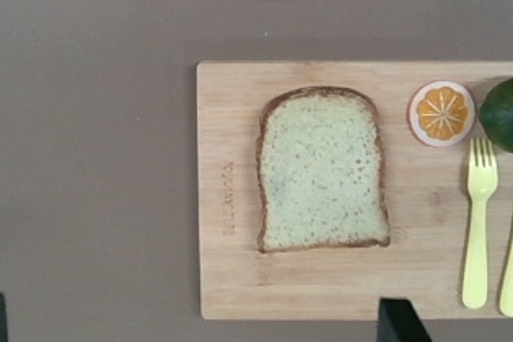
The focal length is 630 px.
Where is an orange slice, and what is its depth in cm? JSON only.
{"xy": [440, 114], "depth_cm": 54.4}
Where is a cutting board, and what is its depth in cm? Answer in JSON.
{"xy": [245, 284], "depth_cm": 57.7}
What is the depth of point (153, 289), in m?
0.591
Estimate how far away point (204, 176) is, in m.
0.561
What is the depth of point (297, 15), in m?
0.549
